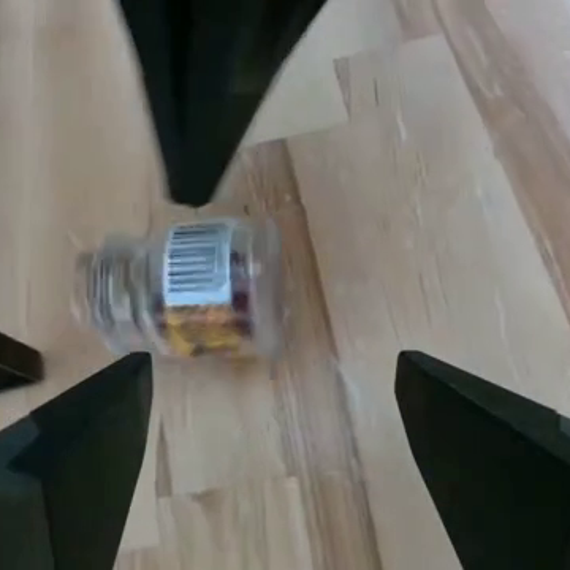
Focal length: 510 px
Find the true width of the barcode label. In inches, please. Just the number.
0.7
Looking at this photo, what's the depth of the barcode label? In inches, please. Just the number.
5.5
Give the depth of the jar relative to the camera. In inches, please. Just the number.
5.4
